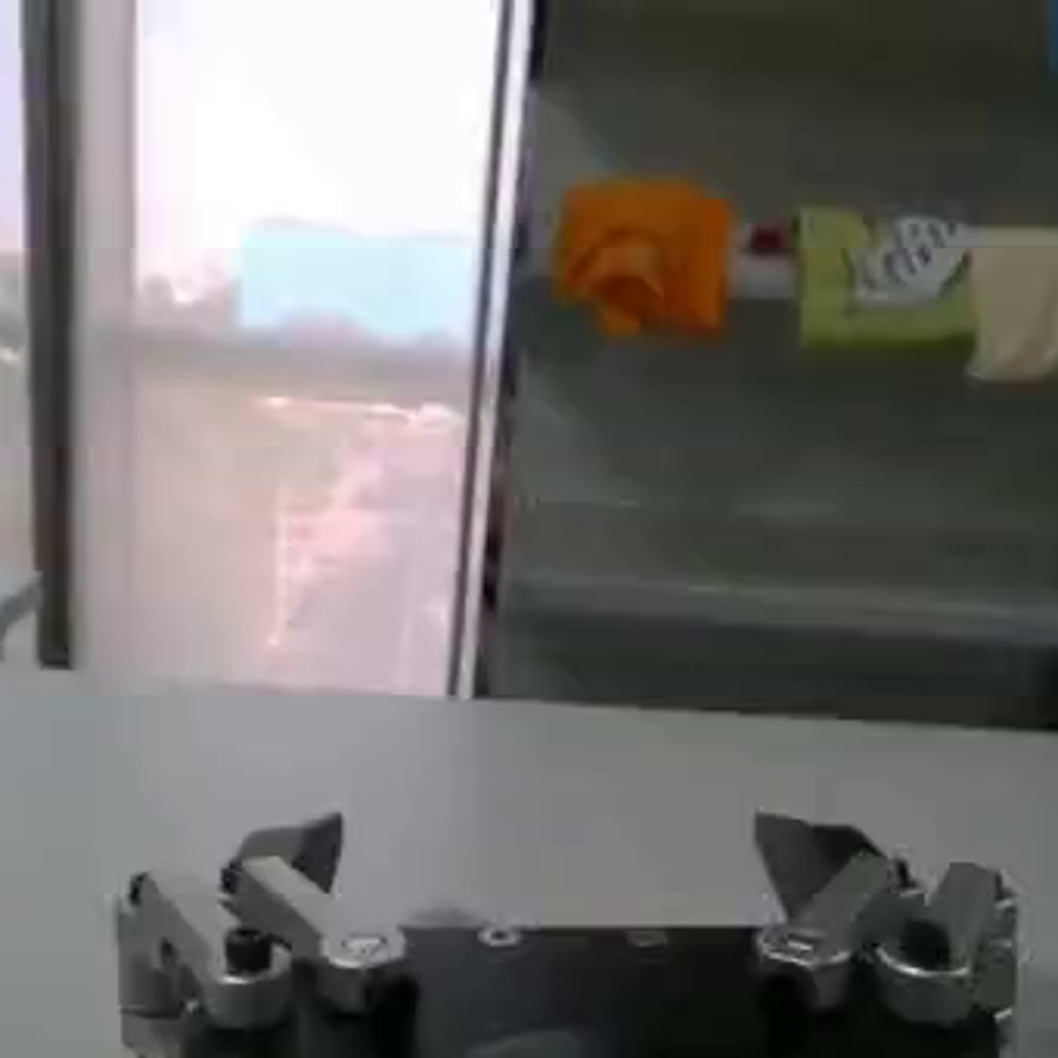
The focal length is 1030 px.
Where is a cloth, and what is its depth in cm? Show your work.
Location: (646, 231)
Edge pixels: (556, 259), (724, 259)
Size in the image = 724 − 556 = 168 px
Physical size ≈ 17.3 cm
Depth = focal length × physical size ÷ size in the image = 1030 × 17.3 ÷ 168 = 106.1 cm
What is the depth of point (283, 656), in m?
1.776
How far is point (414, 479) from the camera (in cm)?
169.8
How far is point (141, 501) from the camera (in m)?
1.713
